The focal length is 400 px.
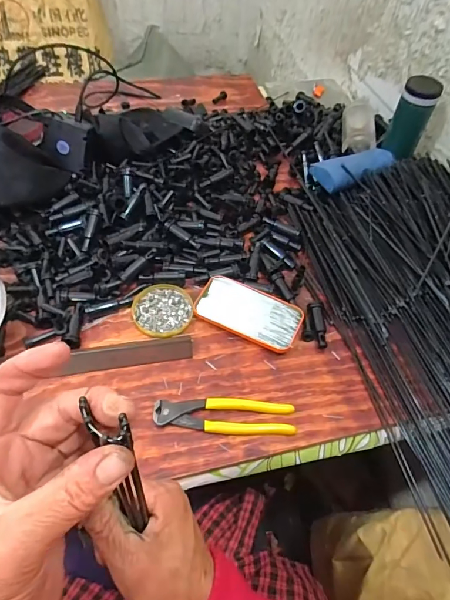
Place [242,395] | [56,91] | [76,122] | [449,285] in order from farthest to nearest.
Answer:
1. [56,91]
2. [76,122]
3. [449,285]
4. [242,395]

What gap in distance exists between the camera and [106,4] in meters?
1.494

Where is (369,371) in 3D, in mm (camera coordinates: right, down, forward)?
(193, 96, 529)

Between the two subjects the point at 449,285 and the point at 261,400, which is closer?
the point at 261,400

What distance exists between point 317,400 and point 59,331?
0.350m

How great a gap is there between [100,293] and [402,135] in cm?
59.5

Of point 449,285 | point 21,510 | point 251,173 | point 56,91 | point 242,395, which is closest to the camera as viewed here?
point 21,510

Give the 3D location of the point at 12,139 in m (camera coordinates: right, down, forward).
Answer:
(-0.319, -0.241, 0.595)

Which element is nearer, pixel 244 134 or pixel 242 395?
pixel 242 395

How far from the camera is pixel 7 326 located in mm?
535

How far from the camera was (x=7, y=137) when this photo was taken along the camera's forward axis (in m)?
0.589

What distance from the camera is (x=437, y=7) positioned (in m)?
0.695

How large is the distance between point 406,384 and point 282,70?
124.0cm

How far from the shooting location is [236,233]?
658mm

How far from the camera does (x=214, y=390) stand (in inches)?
19.61

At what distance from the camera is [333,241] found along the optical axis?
2.124 feet

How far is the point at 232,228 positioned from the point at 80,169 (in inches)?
10.85

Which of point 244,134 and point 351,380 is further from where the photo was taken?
point 244,134

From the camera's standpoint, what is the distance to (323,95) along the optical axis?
1.002 metres

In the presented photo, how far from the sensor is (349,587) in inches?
26.87

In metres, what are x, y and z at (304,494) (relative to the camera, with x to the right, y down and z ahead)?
(0.228, 0.560, 1.143)

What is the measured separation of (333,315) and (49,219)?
461 mm

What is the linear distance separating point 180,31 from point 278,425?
1.756 m
